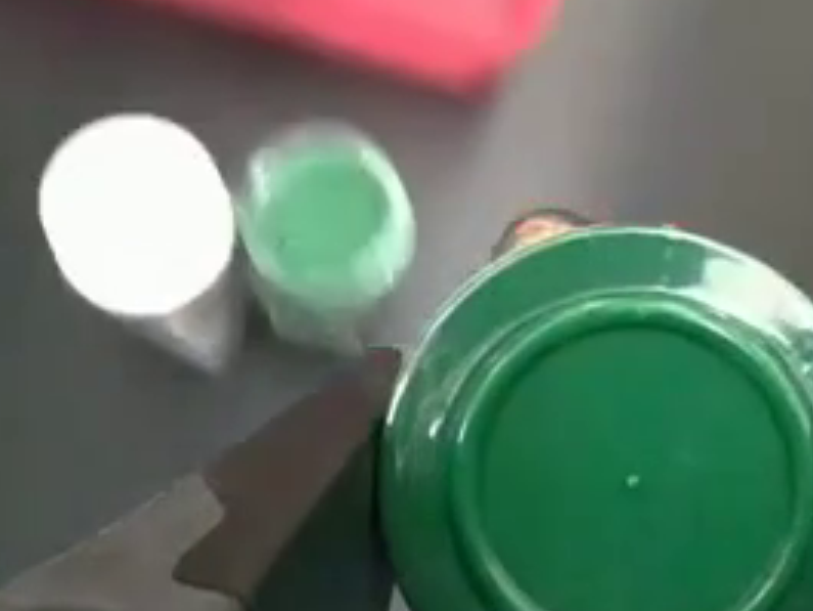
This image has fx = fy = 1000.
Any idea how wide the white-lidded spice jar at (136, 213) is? roughly 5.5 centimeters
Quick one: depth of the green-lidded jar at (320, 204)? roughly 26.4 centimeters
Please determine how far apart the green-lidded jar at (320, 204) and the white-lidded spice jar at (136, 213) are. roughly 4.7 centimeters
